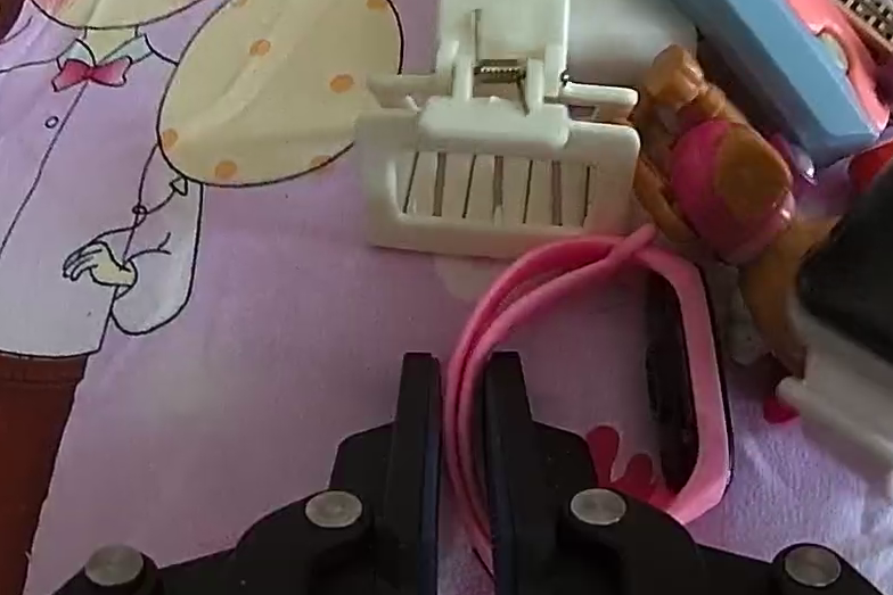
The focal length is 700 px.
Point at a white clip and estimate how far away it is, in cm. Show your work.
Position in the image: (475, 155)
Opposite edges: (369, 112), (634, 128)
Size in pixels = √((634 − 369)² + (128 − 112)²) = 265 px
True size ≈ 4.9 cm
Distance = focal length × true size ÷ size in pixels = 700 × 4.9 ÷ 265 = 12.9 cm
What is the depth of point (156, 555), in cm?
11.4
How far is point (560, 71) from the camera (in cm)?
11.9
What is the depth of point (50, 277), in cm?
14.3
